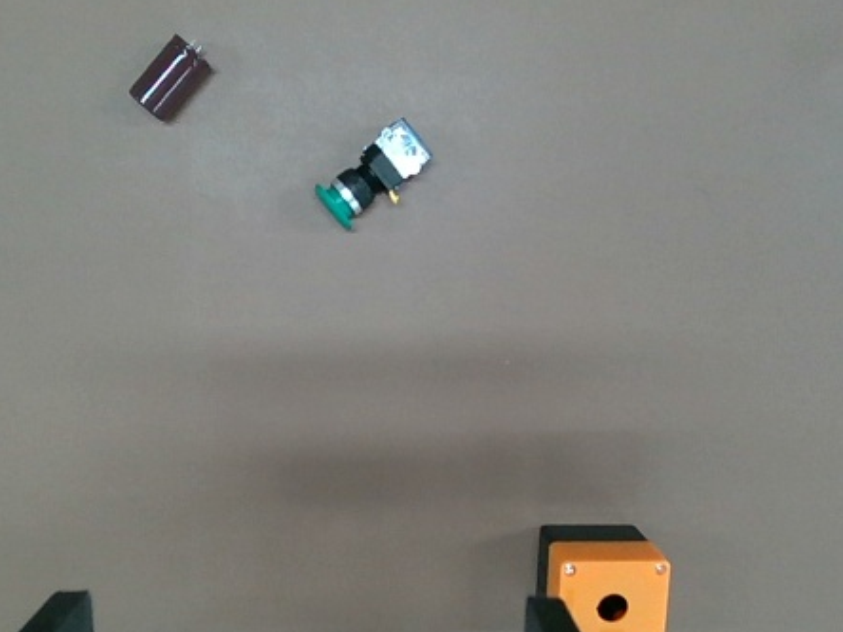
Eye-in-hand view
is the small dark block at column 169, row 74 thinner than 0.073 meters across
Yes
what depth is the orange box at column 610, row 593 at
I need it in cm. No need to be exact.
Around 51 centimeters
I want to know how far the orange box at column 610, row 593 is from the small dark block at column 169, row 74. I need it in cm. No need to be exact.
Around 47 centimeters
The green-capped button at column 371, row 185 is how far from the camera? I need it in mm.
Around 503 millimeters
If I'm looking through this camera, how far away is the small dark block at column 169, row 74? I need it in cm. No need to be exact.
Around 49 centimeters
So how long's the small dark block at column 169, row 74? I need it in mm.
Around 56 millimeters
